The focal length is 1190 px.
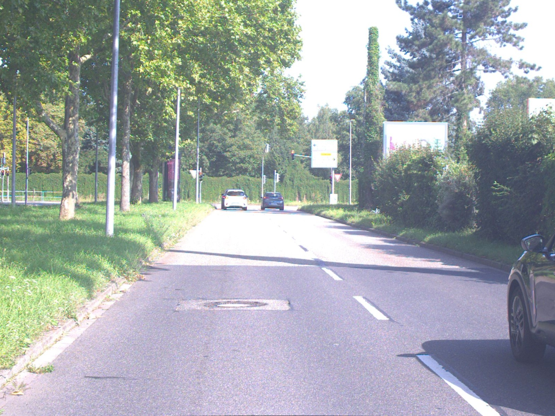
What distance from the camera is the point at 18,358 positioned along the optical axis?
9.69 m

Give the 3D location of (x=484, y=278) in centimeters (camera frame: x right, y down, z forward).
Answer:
(365, 124, 2097)

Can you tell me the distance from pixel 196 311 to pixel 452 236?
59.2ft

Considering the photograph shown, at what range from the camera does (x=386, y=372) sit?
1004 cm

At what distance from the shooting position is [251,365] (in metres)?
10.4

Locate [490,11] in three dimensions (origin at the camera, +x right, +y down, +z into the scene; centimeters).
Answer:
(1301, -1194, 7277)

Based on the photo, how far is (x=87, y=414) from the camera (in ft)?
26.8

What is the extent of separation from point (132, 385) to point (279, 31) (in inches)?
1158

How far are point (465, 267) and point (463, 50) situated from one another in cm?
4930

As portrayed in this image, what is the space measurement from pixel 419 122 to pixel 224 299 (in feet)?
180

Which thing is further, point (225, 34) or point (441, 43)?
point (441, 43)

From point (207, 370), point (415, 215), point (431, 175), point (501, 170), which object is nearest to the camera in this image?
point (207, 370)

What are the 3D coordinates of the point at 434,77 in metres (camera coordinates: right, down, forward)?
(9.67, -8.02, 73.47)

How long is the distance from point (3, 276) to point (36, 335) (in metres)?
4.38

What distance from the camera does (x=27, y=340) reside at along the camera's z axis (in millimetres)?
10241

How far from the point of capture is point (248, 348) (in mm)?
11412

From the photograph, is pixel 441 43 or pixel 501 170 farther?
pixel 441 43

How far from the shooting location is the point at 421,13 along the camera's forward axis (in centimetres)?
7465

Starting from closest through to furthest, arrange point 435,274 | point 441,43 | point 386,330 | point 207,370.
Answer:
point 207,370 → point 386,330 → point 435,274 → point 441,43

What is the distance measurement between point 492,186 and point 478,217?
408cm

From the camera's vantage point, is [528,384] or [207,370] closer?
[528,384]

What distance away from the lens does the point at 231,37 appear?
122 feet

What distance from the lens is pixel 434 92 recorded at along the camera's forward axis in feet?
239
